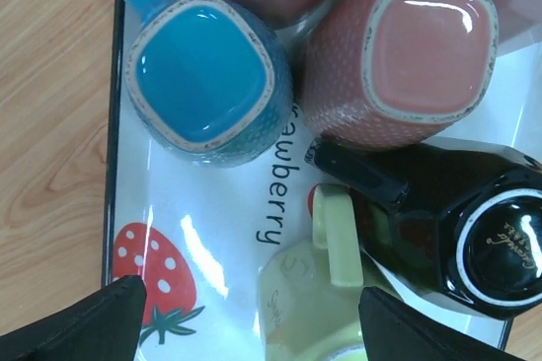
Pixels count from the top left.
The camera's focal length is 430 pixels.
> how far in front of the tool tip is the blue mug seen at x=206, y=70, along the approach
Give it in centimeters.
I'd say 6.4 cm.
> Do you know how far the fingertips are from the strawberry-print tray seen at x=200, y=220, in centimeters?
Close to 13.2 cm.
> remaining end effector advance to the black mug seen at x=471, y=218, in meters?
Something like 0.027 m.
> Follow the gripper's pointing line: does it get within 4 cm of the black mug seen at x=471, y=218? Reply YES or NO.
NO
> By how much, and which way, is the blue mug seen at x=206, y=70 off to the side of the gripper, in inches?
0.6 in to the left or so.
